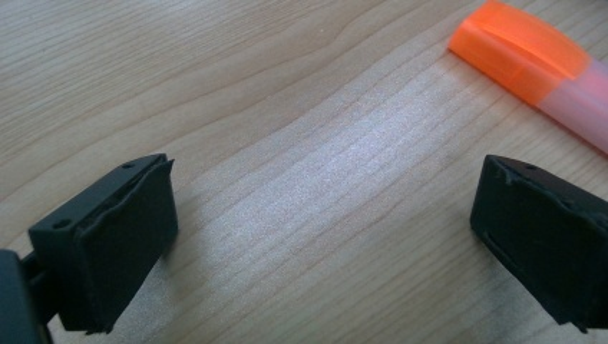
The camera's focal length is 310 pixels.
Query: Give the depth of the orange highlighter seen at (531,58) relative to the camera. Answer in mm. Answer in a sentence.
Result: It's roughly 106 millimetres from the lens.
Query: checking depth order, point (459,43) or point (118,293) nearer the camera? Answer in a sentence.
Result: The closer one is point (118,293).
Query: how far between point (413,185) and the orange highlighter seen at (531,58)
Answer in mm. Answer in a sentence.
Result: That's roughly 61 millimetres.
